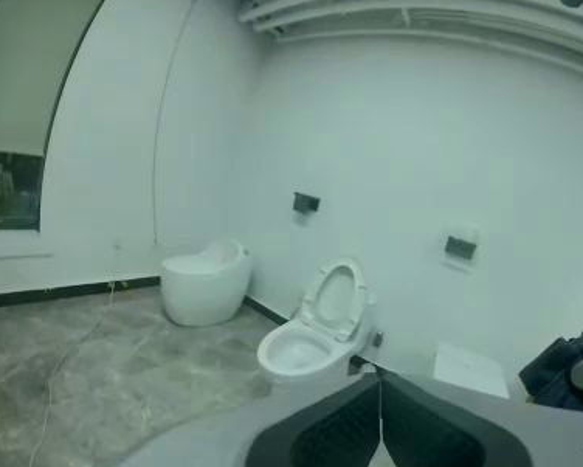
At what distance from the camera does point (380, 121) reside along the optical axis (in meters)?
1.498

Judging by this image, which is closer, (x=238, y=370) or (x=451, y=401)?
(x=451, y=401)

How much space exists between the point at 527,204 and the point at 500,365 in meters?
1.031

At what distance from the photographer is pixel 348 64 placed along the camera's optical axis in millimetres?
1695

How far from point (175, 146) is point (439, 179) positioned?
207.8cm

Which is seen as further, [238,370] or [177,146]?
[177,146]

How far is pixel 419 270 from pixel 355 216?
57.3 centimetres

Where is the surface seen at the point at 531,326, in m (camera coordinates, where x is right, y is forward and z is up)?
(1.335, 0.810, -0.533)

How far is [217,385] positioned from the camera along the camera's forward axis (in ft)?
3.912

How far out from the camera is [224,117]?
2.244 meters

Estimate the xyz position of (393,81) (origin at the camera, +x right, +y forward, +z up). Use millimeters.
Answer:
(650, 1453, 1132)

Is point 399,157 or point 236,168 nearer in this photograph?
point 399,157

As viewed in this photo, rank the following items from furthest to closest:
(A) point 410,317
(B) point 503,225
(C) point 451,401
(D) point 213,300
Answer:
(D) point 213,300, (A) point 410,317, (B) point 503,225, (C) point 451,401

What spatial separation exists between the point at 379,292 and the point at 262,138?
1.688 metres

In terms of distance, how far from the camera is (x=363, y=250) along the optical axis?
1.531m

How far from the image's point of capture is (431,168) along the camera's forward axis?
126.8 cm

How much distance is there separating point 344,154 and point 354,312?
1116 mm

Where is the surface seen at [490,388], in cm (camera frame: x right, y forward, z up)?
(85.2, 66.2, -71.9)

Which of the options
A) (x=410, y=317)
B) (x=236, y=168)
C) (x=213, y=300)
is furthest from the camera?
(x=236, y=168)

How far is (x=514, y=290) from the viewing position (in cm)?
90.5

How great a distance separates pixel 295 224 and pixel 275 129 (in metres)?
0.893

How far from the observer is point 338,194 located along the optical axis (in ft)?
5.477

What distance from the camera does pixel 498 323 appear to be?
3.094 feet
